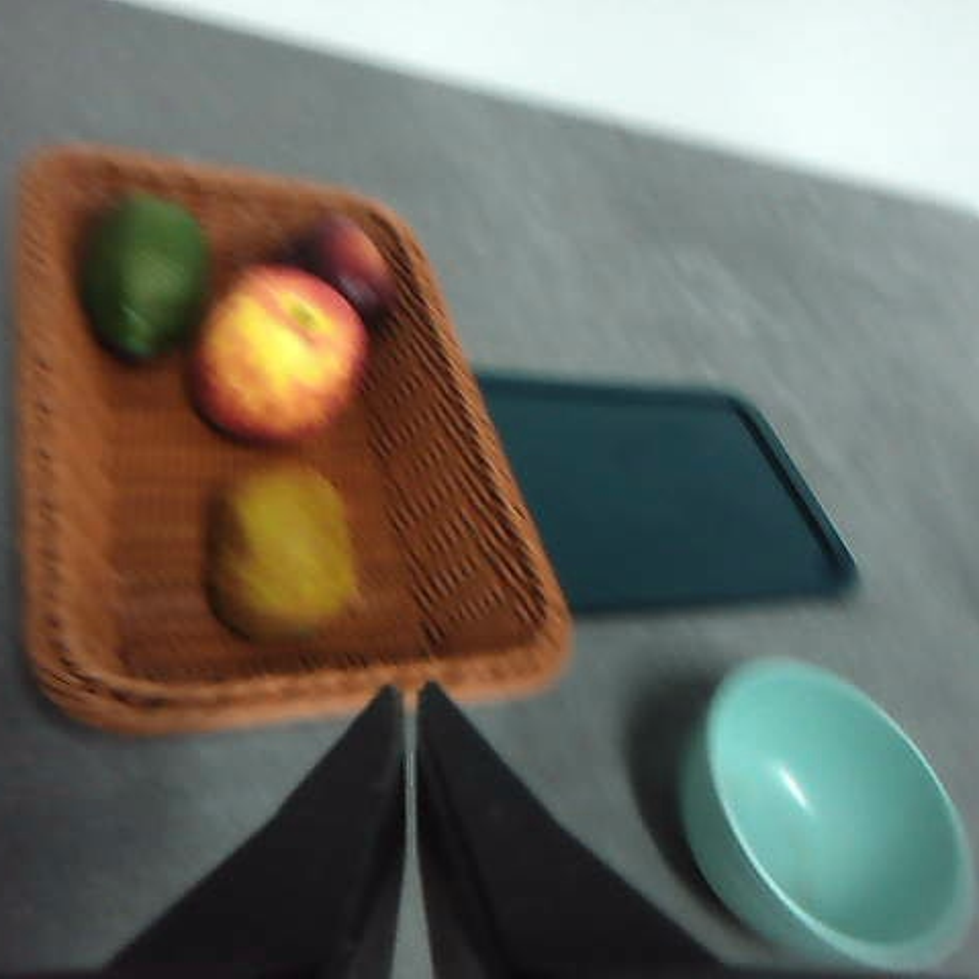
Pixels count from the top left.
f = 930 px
**Question:** If y grows downward from the top of the photo, does the green fruit at (146, 274) have a smaller y than the golden oval fruit?
**Answer:** yes

**Question:** Which direction in the camera image, left or right, would you advise sending the gripper so it ends up nearer the golden oval fruit?
**Answer:** left

**Question:** Looking through the wrist camera, on which side of the gripper would you not find the green fruit at (146, 274): right or left?
**Answer:** right

